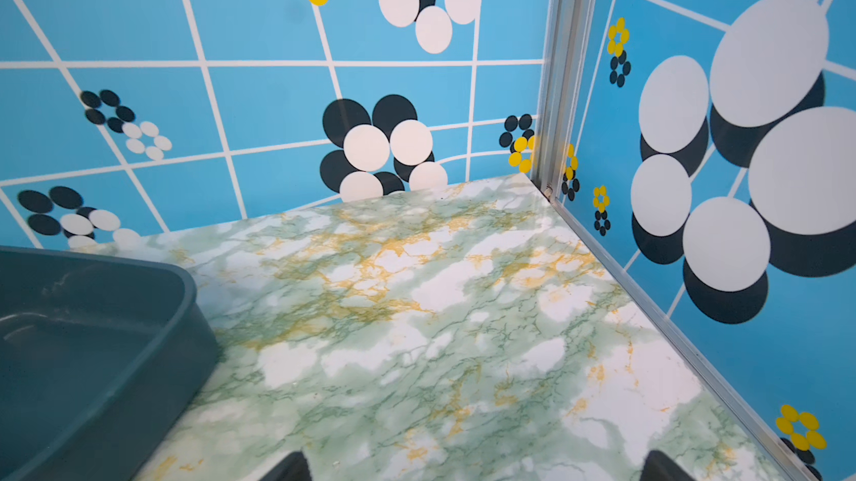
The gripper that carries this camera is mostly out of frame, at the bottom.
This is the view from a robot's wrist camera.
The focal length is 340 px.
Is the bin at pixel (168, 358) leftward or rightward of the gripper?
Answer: Left
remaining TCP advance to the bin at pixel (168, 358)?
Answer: About 11.0 cm
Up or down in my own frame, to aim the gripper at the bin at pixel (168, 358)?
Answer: Down
